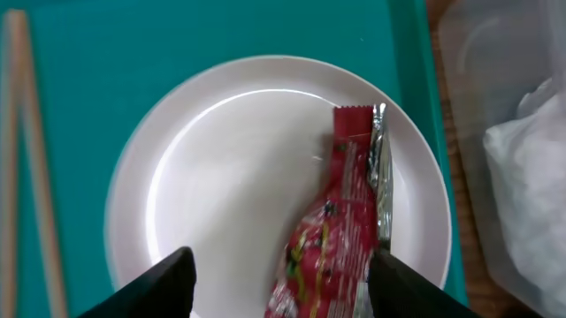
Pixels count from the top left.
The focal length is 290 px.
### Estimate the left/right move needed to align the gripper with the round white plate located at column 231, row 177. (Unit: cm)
left 3.1 cm

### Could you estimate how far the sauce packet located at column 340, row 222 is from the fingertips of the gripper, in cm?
~6.5 cm

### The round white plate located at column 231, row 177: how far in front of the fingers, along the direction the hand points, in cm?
~8.7 cm

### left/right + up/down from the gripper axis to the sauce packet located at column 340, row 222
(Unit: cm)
right 3.2 cm, down 2.3 cm

